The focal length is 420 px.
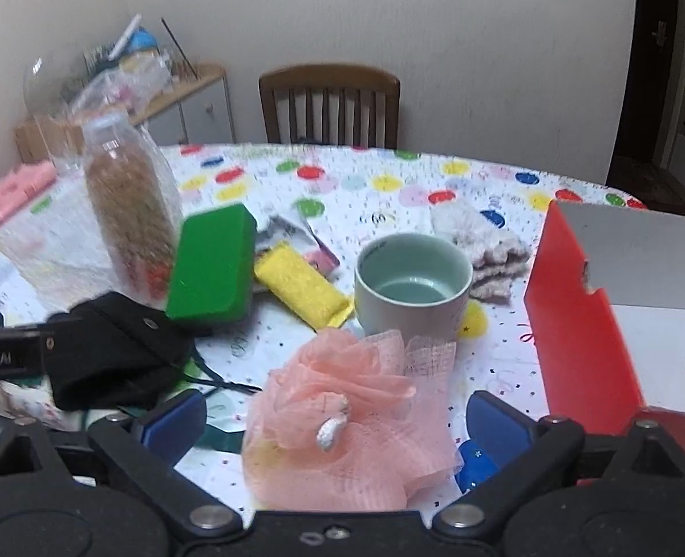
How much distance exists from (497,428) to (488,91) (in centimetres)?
125.2

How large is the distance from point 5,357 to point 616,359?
29.9cm

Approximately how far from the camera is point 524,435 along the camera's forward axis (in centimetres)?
9.5

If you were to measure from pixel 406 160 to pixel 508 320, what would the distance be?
34.9 cm

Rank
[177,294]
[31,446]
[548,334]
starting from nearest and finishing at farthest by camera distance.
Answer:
[31,446] → [548,334] → [177,294]

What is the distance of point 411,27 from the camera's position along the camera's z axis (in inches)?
41.79

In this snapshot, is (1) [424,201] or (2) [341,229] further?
(1) [424,201]

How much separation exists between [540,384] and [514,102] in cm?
110.2

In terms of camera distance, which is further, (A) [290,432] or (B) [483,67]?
(B) [483,67]

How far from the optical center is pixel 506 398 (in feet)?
0.96

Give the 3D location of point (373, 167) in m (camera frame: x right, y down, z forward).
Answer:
(0.046, -0.162, 0.608)

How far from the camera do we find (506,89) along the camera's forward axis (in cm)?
111.9

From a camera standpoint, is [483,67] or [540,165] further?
[540,165]

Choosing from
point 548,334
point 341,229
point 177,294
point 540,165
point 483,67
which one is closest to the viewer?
point 548,334

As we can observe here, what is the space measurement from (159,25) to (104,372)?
52.46 inches

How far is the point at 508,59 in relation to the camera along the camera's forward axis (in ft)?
3.48

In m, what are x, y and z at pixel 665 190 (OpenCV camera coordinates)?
(2.104, -0.595, 2.146)

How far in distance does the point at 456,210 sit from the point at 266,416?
328mm

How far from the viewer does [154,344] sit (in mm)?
316

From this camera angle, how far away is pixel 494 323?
0.35 m

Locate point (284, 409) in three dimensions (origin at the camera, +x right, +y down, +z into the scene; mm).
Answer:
(-29, 65, 204)

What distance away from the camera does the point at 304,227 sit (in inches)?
15.94

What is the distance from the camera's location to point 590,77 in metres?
1.02
